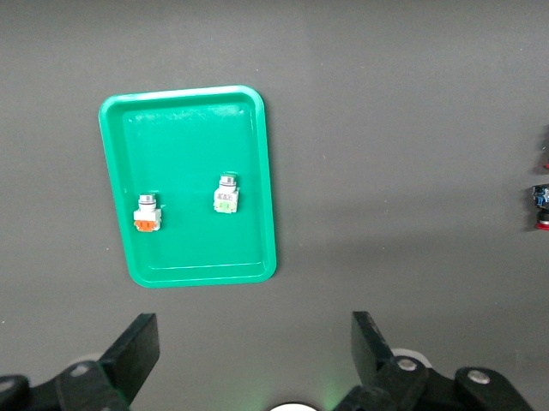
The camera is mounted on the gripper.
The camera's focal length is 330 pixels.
Q: Locate a green tray and estimate the distance from the camera (cm).
A: x=185, y=257, 61.3 cm
Q: What's the camera's distance to the spot at pixel x=74, y=344?
A: 66.6 cm.
Q: How much is the distance from the spot at pixel x=283, y=92 to the spot at pixel x=235, y=271?
A: 32.1 cm.
